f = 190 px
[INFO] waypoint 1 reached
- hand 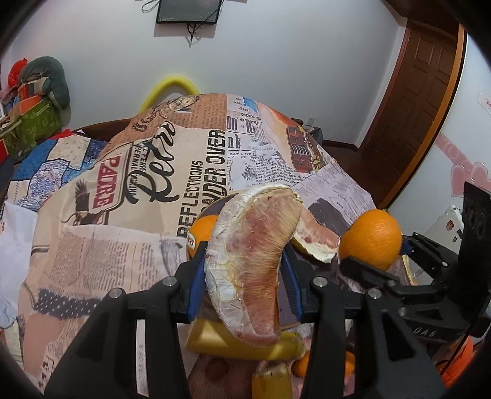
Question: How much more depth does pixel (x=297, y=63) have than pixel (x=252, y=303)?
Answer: Something like 111.3 cm.

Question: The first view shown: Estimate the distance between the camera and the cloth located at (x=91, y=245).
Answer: Estimated at 17.3 cm.

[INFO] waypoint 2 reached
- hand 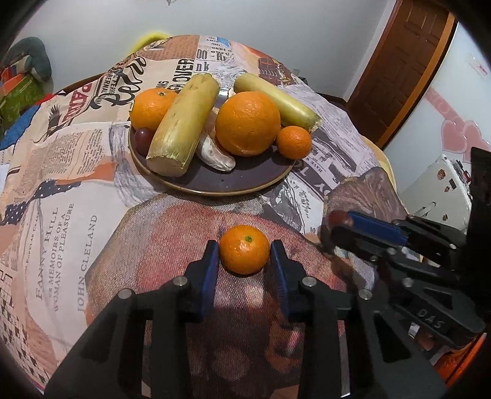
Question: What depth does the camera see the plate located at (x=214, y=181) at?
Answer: About 16.6 cm from the camera.

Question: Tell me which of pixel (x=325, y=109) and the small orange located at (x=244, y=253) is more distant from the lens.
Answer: Pixel (x=325, y=109) is further away.

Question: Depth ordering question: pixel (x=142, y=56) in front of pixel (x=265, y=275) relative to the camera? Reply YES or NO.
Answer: NO.

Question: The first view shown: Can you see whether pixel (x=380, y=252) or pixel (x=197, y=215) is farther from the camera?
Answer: pixel (x=197, y=215)

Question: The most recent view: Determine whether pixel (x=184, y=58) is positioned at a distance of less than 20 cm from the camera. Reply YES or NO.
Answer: NO.

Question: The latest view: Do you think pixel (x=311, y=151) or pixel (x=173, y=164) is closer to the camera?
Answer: Looks like pixel (x=173, y=164).

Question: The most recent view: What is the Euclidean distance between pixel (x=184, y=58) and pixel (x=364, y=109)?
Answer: Close to 208.1 cm.

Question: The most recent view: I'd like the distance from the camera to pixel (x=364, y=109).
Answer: Looks like 166.7 cm.

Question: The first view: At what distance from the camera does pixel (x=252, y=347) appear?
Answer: 12.7 cm from the camera.

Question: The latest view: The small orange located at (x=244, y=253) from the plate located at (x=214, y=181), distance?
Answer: Approximately 7.9 cm.

